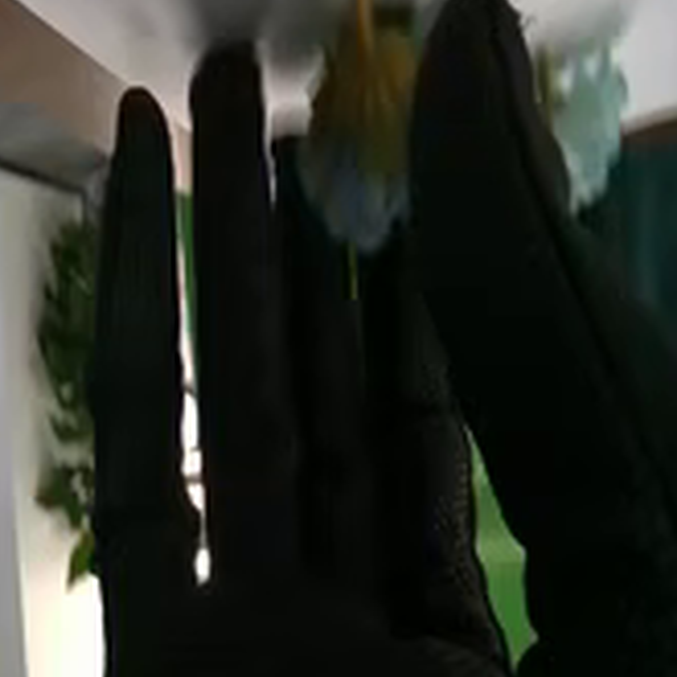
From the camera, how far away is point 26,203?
6.897 feet

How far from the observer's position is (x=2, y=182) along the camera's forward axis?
1.992 metres

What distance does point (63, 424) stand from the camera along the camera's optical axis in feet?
7.303

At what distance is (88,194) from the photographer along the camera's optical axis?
2335 mm

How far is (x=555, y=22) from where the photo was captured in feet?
0.410

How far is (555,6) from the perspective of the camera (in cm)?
12.0

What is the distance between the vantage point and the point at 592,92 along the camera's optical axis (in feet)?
0.482

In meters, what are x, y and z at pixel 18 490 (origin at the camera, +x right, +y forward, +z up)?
(-1.465, 1.975, -0.391)

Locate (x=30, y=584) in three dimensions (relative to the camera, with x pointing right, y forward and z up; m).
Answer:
(-1.430, 2.003, -0.644)

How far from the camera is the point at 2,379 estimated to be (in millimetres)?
1954

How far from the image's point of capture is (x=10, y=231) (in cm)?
201.4
